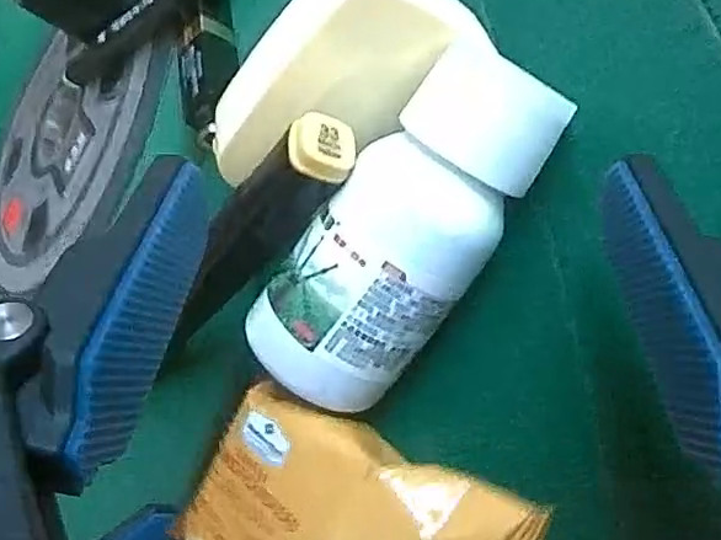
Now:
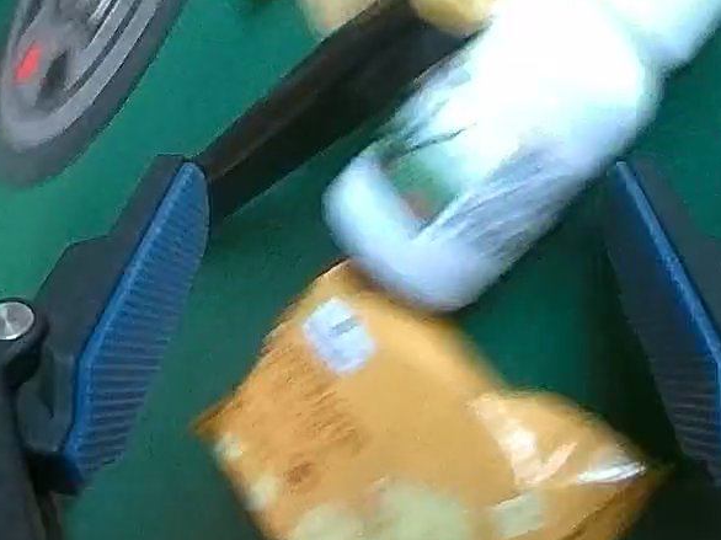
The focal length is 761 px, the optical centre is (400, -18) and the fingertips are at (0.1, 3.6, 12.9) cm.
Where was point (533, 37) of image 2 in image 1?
[382, 189]
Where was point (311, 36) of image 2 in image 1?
[227, 187]
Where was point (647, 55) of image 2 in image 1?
[482, 190]
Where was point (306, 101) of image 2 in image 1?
[228, 243]
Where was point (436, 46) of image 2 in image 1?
[317, 193]
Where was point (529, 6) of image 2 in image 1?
[379, 163]
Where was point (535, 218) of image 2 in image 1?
[404, 334]
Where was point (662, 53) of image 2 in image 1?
[492, 189]
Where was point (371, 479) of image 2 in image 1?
out of view
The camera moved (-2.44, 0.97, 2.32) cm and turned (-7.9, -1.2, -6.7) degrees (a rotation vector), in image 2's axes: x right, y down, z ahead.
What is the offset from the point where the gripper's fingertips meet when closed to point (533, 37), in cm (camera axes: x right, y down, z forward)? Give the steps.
In image 1: (382, 189)
Lens distortion: small
Corrected for the turn = (382, 189) rotated by (7.9, 1.2, 6.7) degrees = (381, 77)
Parallax in x = 381 - 533 = -152 px
Pixels from centre = 381 - 400 = -19 px
Depth = (focal length * move right - pixels from centre * move ahead) / parallax = (761 * (-2.44) - (-19) * 2.32) / (-152) = (-1856.84 - (-44.08)) / (-152) = -1812.76 / (-152) = 11.9 cm
Right of the camera = (x - centre x) * depth / focal length = (533 - 400) * 11.9 / 761 = 2.1 cm
Down from the camera = (y - centre y) * depth / focal length = (37 - (-18)) * 11.9 / 761 = 0.9 cm
From the fingertips = (right, down, depth) - fingertips = (2.1, 0.9, 11.9) - (0.1, 3.6, 12.9) = (2.0, -2.7, -1.0) cm
Would the fingertips close on that exact spot? no
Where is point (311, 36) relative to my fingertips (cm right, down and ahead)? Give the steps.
In image 1: (227, 187)
Lens distortion: too large to triangulate
Estimated depth ~ 21.1 cm
Right of the camera = (x - centre x) * depth / focal length = (311 - 400) * 21.1 / 761 = -2.5 cm
Down from the camera = (y - centre y) * depth / focal length = (36 - (-18)) * 21.1 / 761 = 1.5 cm
From the fingertips = (right, down, depth) - fingertips = (-2.5, 1.5, 21.1) - (0.1, 3.6, 12.9) = (-2.6, -2.1, 8.2) cm
Would the fingertips close on that exact spot? no
